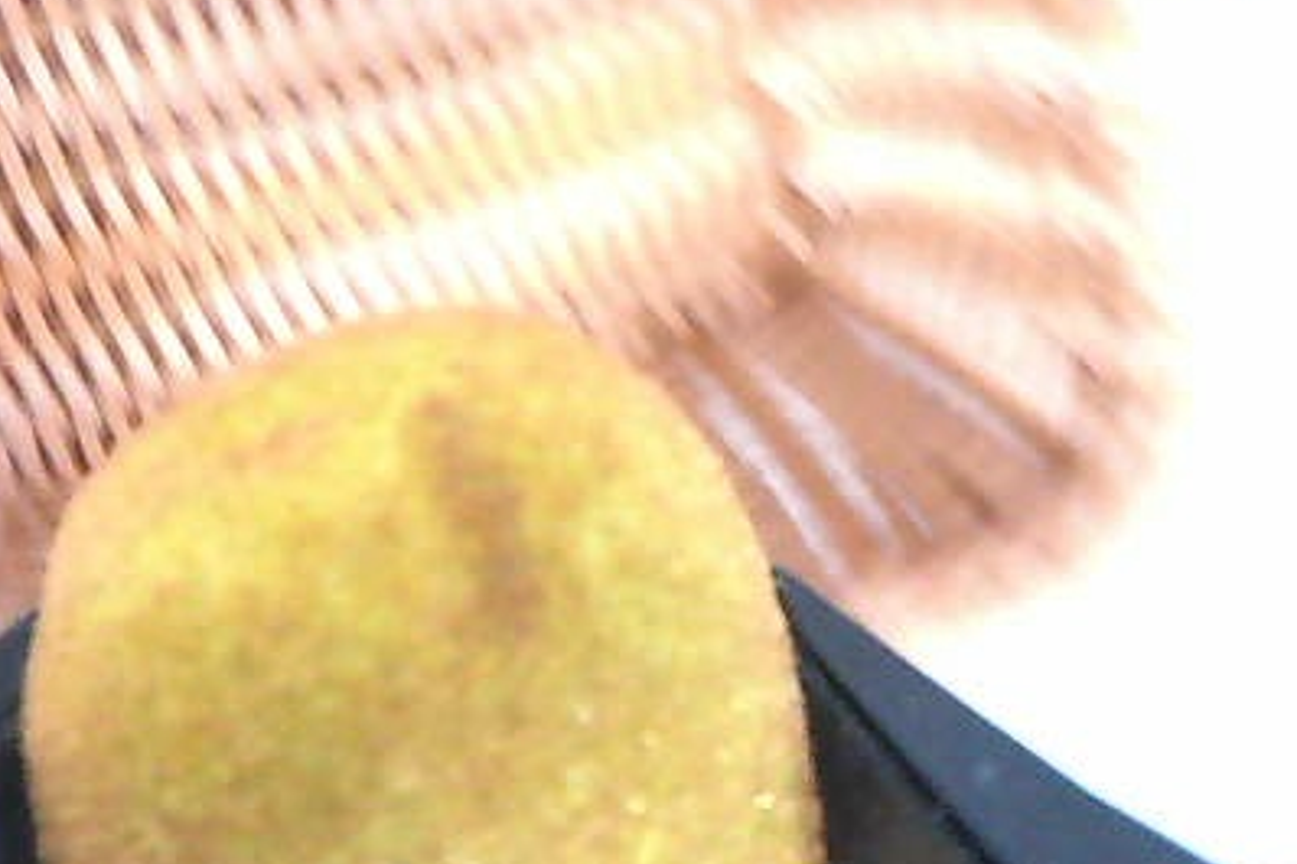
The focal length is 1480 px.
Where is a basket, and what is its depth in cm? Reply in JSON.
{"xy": [187, 102], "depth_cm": 20.5}
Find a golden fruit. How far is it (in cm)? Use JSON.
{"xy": [418, 689], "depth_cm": 8.3}
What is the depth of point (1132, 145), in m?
0.151
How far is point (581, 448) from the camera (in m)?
0.089
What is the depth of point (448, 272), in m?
0.215
